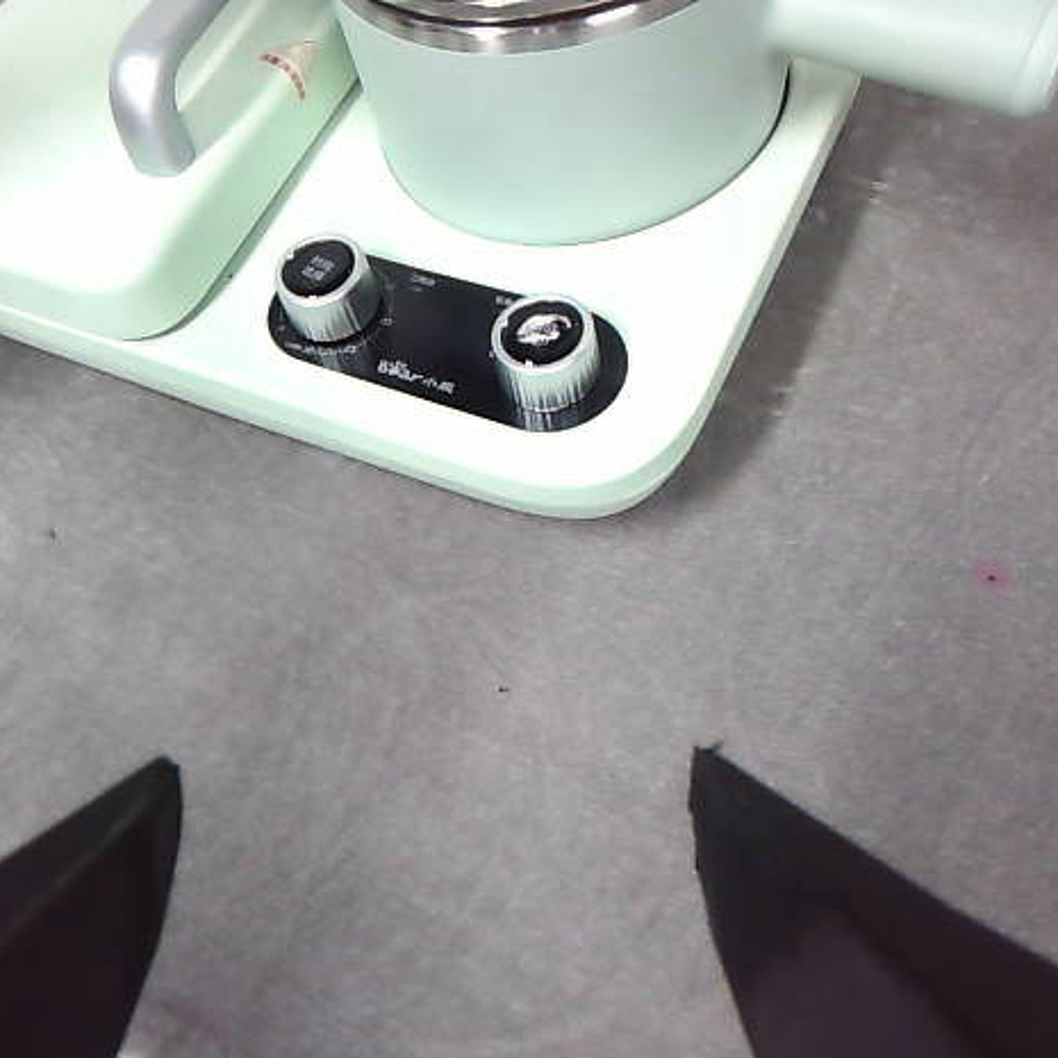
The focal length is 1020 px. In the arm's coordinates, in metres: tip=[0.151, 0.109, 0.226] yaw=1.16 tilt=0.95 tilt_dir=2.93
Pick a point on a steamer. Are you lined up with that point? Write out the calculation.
Steamer: at (588, 137)
Where the gripper would land, going straight down: (624, 1019)
Error right in the image ≈ 0.023 m, after correcting for the viewing angle (in raw pixels, the point is left of the landing spot)
Error up in the image ≈ 0.240 m
Image right, in the arm's axes = (cos(yaw), sin(yaw)) = (cos(1.16), sin(1.16)) = (0.399, 0.917)
Image up, in the arm's axes = (-sin(yaw), cos(yaw)) = (-0.917, 0.399)
Move = error right * image right + error up * image up = 0.023 * (0.399, 0.917) + 0.240 * (-0.917, 0.399) = (-0.211, 0.117) m
New position = tip + move = (0.151, 0.109) + (-0.211, 0.117) = (-0.060, 0.226) m
Length of the move = sqrt((-0.211)^2 + 0.117^2) = 0.241 m
Lined up (within 0.02 m)? 0.241 >= 0.02, so no
